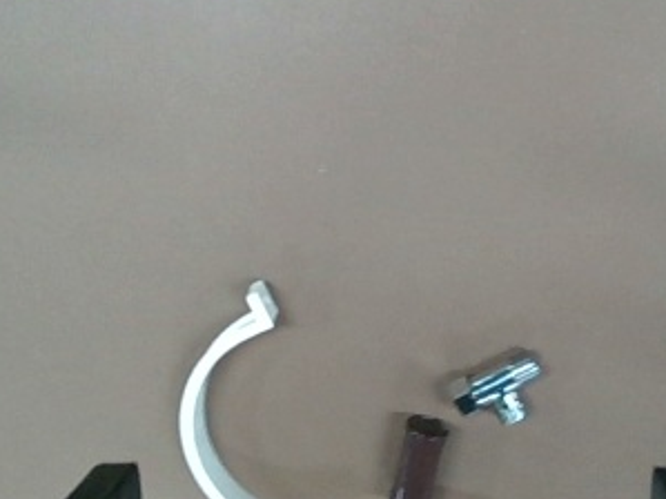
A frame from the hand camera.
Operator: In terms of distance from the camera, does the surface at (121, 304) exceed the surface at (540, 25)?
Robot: yep
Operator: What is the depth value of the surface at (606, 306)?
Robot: About 547 millimetres.
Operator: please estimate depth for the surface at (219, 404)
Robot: About 607 millimetres.
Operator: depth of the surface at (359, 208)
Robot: The depth is 559 millimetres.
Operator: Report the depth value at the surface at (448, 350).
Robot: Roughly 572 millimetres.
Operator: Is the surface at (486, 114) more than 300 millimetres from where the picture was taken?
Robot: yep
